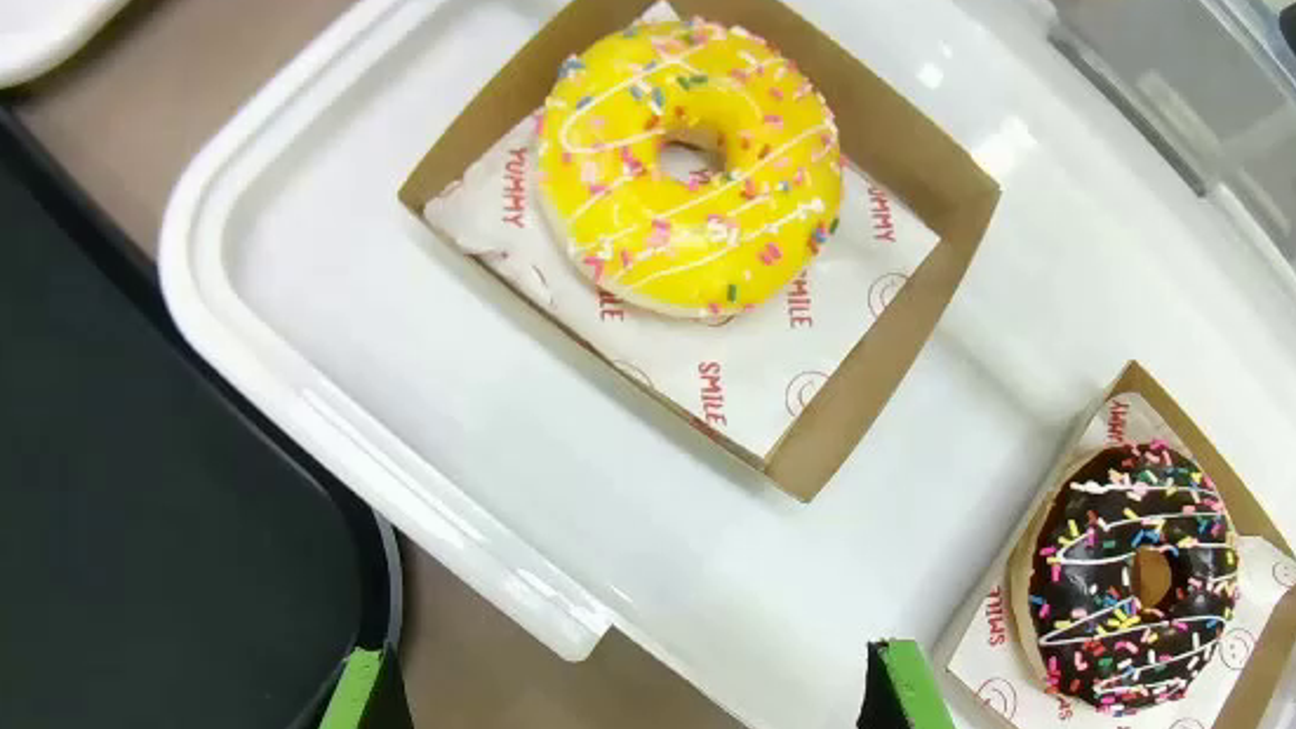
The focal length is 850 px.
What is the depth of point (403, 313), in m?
0.244
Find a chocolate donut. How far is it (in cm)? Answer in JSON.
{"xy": [1137, 560], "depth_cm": 25.4}
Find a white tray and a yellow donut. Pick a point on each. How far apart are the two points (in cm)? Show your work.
White tray: at (560, 495), depth ≈ 24.7 cm
Yellow donut: at (676, 248), depth ≈ 23.1 cm
Gap in the image plane ≈ 7.8 cm
Depth gap = 24.7 − 23.1 = 1.6 cm
Distance = √(gap in the image plane² + depth gap²) = √(7.8² + 1.6²) = 8.0 cm
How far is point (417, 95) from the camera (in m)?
0.254
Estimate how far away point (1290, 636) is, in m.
0.277
